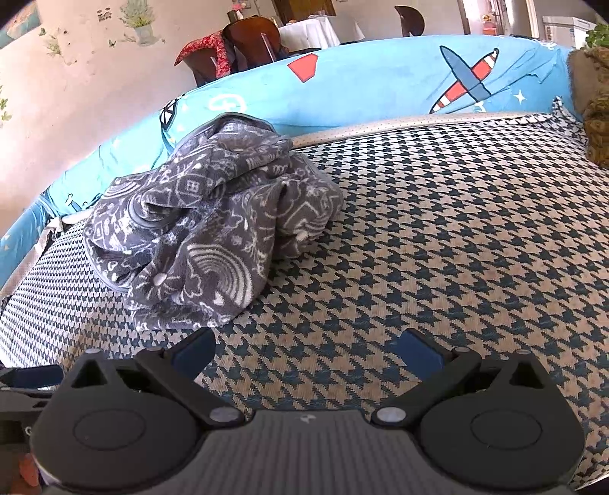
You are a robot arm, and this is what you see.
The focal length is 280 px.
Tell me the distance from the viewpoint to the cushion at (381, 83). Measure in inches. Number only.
16.4
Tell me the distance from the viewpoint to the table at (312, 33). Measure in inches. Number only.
54.6
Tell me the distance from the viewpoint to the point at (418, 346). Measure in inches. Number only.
4.2
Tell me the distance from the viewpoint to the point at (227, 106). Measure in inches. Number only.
19.3
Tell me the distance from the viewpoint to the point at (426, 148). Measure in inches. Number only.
14.1
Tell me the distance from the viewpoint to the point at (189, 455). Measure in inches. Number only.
1.6
